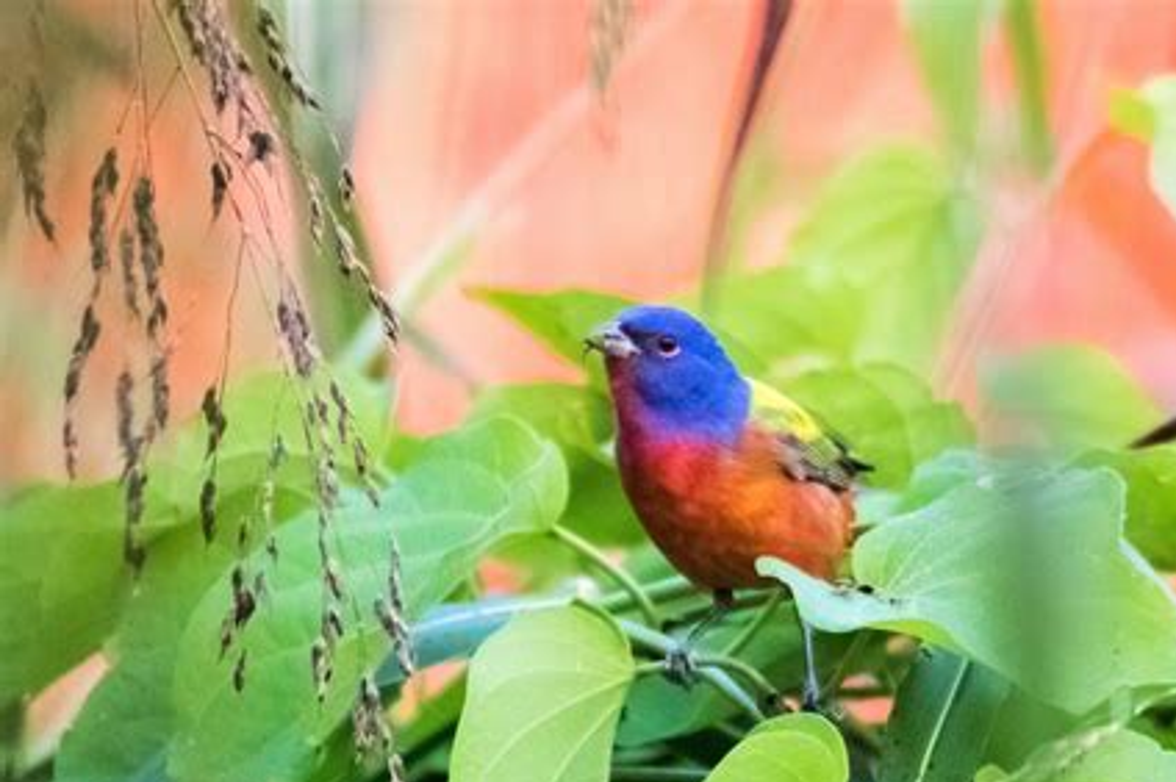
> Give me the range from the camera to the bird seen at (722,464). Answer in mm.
About 806 mm from the camera.
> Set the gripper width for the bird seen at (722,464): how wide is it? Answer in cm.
Close to 4.4 cm.
